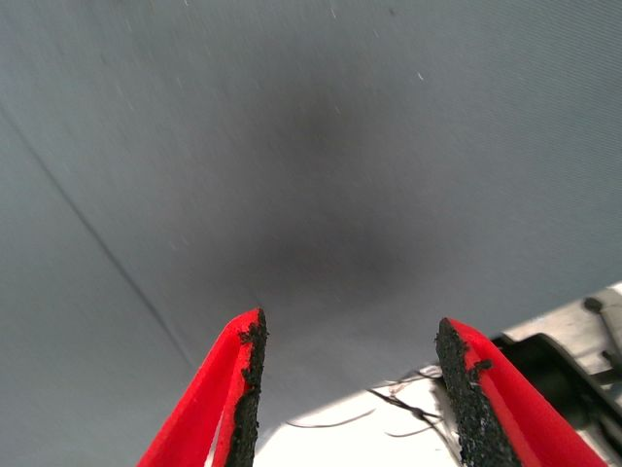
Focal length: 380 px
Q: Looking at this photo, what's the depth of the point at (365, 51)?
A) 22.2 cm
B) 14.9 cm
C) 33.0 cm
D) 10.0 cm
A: B
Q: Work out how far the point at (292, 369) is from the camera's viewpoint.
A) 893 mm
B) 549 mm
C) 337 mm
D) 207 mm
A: D
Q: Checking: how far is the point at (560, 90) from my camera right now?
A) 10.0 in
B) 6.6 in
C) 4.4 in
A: B
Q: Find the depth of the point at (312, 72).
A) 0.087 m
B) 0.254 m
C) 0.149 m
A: C
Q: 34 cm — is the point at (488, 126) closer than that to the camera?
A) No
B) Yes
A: B
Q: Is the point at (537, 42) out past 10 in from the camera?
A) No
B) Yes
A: A
